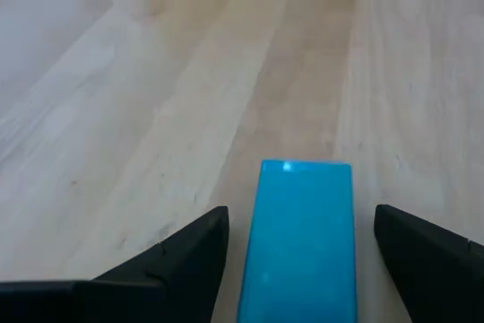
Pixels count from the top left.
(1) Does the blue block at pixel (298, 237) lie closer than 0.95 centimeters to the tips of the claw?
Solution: no
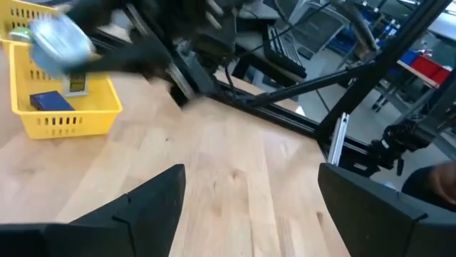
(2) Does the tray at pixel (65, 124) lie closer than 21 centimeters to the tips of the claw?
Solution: no
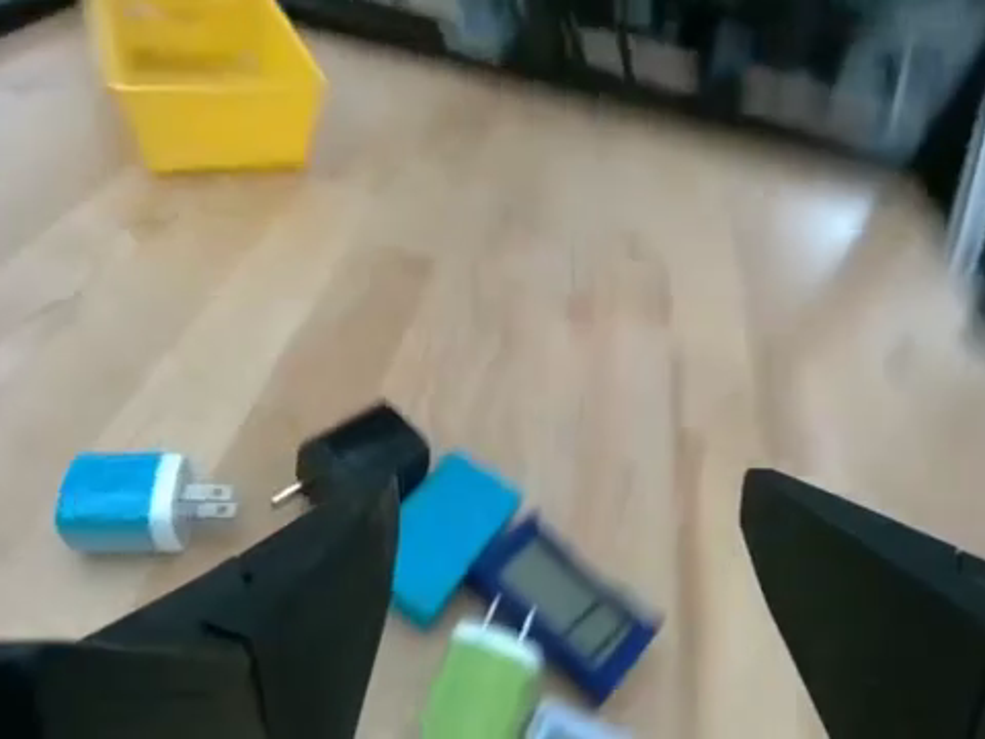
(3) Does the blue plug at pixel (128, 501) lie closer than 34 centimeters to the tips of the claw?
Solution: yes
